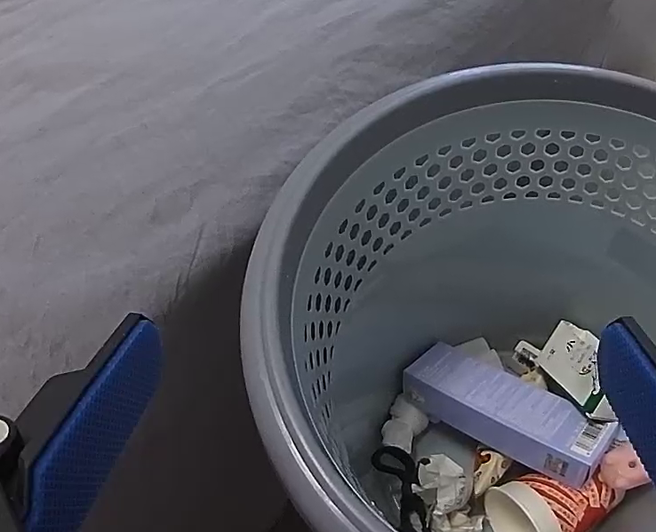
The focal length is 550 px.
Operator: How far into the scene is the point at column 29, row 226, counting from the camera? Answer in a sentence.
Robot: The point at column 29, row 226 sits 21.3 cm from the camera.
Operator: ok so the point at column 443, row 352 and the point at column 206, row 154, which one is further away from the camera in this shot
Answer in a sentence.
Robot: Comparing the point at column 443, row 352 with the point at column 206, row 154, the object at greater depth is the point at column 443, row 352.
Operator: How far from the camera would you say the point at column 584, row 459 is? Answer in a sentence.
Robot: In this image, the depth of the point at column 584, row 459 is roughly 29.5 cm.
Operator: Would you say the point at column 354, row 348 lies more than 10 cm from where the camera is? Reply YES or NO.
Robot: YES
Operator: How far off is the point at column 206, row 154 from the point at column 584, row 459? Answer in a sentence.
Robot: The 3D distance between the point at column 584, row 459 and the point at column 206, row 154 comes to 27.6 cm.
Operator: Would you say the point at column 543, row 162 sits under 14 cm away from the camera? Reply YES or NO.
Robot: NO
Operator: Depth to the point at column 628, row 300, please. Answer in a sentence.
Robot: The point at column 628, row 300 has a depth from the camera of 32.8 cm.
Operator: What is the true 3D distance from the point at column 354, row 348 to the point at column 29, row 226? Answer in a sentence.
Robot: Going straight from the point at column 354, row 348 to the point at column 29, row 226 covers 18.0 cm.
